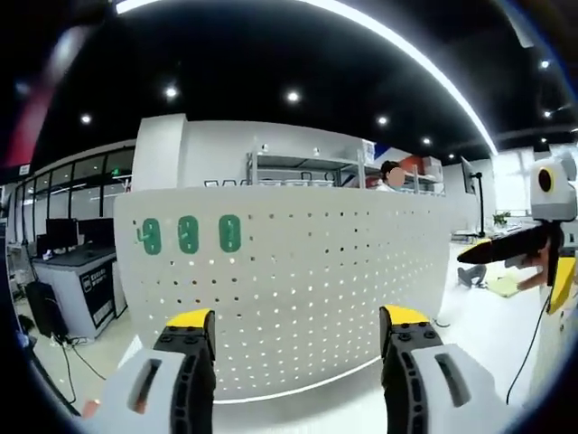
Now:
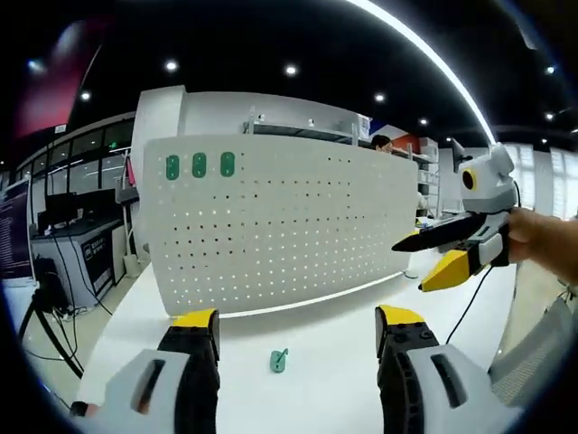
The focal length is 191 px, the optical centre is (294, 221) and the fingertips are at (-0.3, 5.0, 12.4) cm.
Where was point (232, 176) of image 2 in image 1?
[238, 251]
